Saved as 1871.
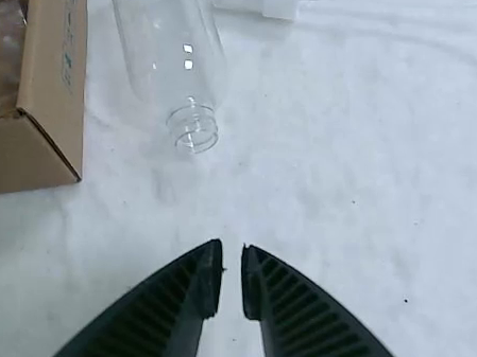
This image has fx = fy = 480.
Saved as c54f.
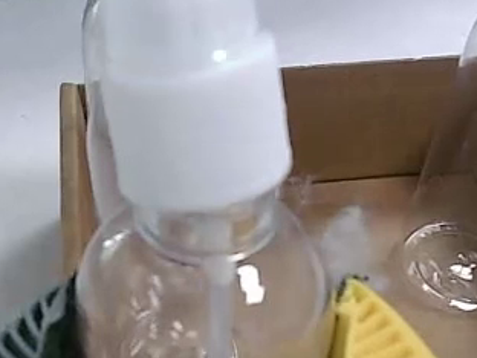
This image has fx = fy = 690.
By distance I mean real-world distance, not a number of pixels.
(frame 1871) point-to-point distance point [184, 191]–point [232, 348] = 2.9 in
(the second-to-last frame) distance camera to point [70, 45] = 9.1 in
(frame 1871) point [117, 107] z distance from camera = 9.7 in
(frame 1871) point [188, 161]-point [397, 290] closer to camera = point [397, 290]
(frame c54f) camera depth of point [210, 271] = 4.3 in
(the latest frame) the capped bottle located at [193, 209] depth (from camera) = 3.9 in
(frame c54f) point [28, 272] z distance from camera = 10.3 in
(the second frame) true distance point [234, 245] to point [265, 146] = 0.7 in
